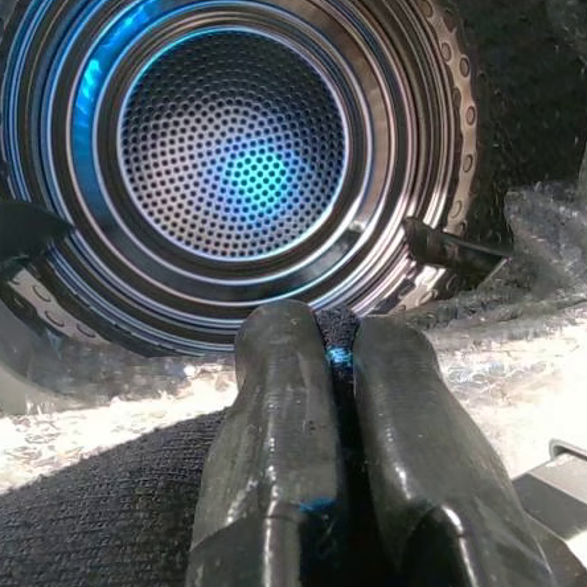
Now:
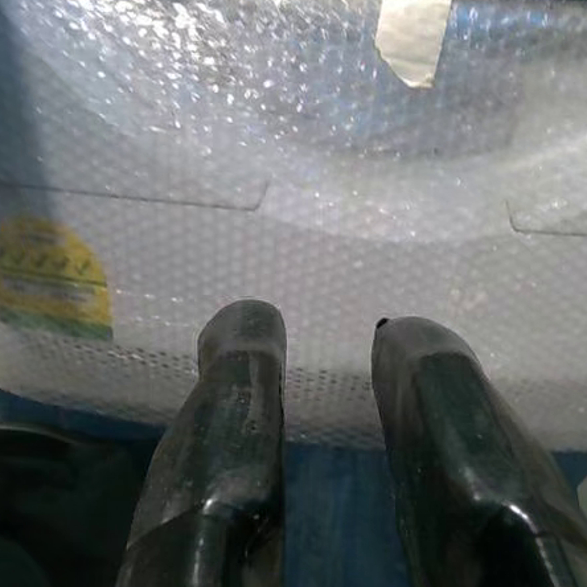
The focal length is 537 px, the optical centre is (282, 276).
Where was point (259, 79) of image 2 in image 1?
hidden
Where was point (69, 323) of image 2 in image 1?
out of view
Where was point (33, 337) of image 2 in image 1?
out of view
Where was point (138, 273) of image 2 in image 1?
out of view
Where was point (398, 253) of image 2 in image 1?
out of view
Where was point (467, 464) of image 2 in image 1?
on the gripper
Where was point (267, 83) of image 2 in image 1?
hidden
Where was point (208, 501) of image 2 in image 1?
on the gripper
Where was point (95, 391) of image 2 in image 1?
out of view
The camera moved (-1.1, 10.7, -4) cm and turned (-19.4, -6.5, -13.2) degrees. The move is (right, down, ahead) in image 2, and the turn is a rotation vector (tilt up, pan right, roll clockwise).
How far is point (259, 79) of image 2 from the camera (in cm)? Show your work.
Same point in image 1: hidden, so can't triangulate
Depth by eye ≈ 27.2 cm
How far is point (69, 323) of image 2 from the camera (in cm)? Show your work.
Same point in image 1: out of view, so can't triangulate
Depth by eye ≈ 34.1 cm
